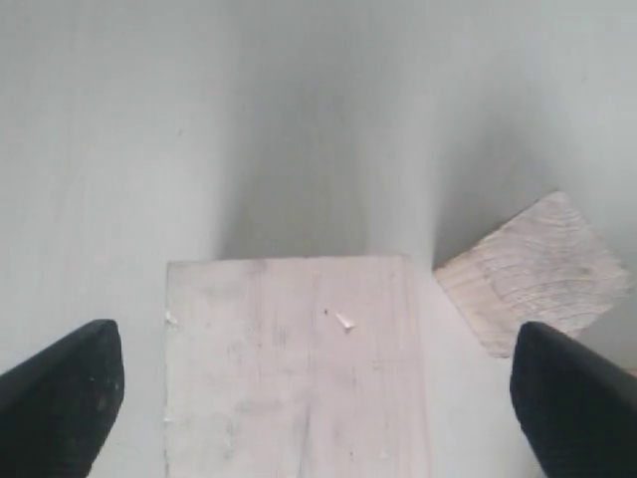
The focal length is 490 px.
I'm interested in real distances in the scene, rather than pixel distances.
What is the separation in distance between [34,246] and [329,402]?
0.170 metres

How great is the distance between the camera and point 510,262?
193 mm

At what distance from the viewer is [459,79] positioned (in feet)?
0.881

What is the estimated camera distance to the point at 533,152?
0.259 metres

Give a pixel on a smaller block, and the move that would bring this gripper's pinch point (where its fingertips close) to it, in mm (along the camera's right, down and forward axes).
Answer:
(532, 269), offset (85, -13, 72)

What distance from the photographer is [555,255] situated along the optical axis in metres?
0.194

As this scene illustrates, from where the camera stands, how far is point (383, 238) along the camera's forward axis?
24.5 cm

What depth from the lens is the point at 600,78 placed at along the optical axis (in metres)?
0.272

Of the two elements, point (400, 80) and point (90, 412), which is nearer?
point (90, 412)

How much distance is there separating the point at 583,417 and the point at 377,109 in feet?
0.642

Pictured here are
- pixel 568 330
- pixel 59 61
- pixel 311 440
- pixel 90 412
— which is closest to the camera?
pixel 90 412

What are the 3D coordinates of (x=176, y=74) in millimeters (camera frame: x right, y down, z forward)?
(-75, -77, 263)

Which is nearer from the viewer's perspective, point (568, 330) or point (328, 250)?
point (568, 330)

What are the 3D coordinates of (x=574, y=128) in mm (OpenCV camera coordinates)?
(137, -48, 264)

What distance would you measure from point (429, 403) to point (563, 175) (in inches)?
5.32

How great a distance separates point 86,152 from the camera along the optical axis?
24.9 cm

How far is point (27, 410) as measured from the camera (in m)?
0.083

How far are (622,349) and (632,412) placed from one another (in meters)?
0.185
